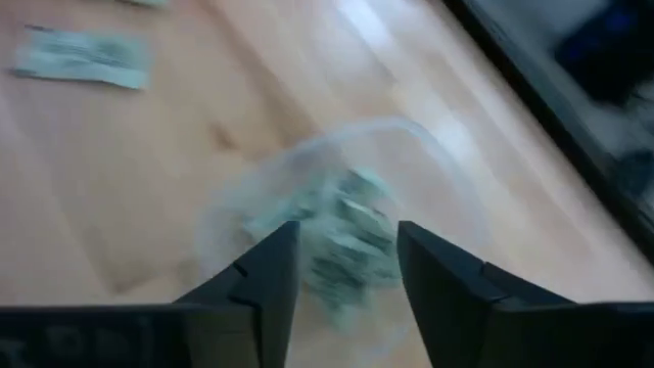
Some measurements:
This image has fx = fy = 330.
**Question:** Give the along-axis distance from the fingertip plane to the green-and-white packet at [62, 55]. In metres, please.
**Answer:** about 0.097 m

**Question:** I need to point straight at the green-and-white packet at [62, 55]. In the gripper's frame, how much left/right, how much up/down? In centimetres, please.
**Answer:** left 15.4 cm / up 5.7 cm

